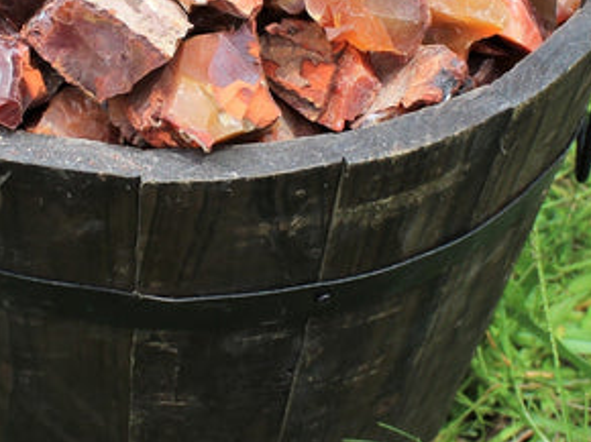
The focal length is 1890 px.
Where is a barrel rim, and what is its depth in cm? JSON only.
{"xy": [231, 157], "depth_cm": 54.3}
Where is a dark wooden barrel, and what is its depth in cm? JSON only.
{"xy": [151, 302], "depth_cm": 56.7}
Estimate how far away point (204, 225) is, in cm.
54.6
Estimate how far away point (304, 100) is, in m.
0.576
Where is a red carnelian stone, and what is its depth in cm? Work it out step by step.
Location: (106, 27)
Edge pixels: (23, 29), (188, 23)
Apparent size = √((188 − 23)² + (29 − 23)²) = 165 px
Real size ≈ 4.9 cm
Distance = focal length × real size / apparent size = 1890 × 4.9 / 165 = 56.1 cm
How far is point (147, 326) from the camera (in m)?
0.577
